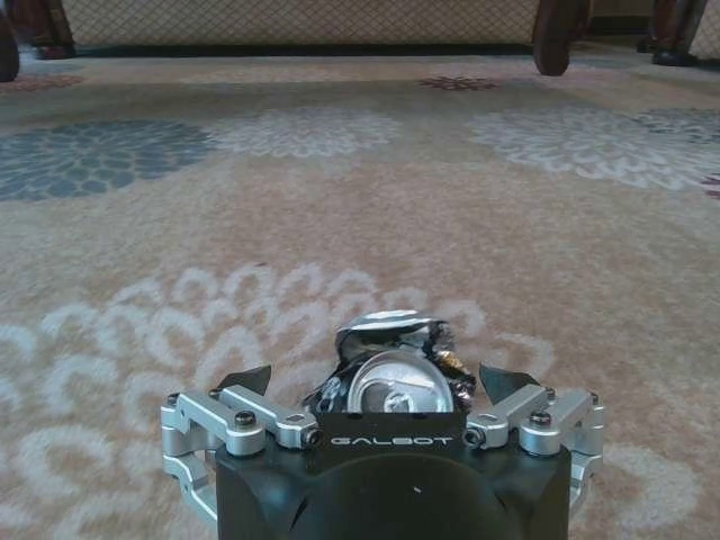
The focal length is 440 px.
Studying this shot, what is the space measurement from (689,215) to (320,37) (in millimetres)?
1412

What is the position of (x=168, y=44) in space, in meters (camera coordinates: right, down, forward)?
(-0.650, -0.797, 1.523)

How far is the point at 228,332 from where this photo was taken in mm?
301

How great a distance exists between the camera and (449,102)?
0.924 m

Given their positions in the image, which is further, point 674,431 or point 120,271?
point 120,271

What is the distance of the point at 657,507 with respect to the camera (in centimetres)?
19.9

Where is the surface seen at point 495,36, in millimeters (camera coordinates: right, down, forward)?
(510, -859, 1588)

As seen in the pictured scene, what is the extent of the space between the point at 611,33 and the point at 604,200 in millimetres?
2460

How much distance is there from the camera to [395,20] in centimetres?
153.2

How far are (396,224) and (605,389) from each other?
242 millimetres

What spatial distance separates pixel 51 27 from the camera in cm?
147.0

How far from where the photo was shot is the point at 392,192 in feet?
1.673

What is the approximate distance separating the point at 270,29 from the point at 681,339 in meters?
1.595

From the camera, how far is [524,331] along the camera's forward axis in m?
0.303

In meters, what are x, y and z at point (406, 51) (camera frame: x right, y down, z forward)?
(0.192, -0.824, 1.627)

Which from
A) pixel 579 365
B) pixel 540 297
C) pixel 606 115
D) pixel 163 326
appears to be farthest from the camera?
pixel 606 115

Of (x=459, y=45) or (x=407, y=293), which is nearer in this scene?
(x=407, y=293)

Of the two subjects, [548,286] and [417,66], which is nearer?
[548,286]

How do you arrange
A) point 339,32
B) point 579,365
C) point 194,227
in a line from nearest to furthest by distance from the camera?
point 579,365 < point 194,227 < point 339,32

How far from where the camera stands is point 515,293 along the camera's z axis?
0.342m

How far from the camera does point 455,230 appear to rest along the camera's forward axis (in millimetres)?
432

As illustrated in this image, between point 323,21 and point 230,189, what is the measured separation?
1.262m

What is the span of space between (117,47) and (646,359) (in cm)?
182.2
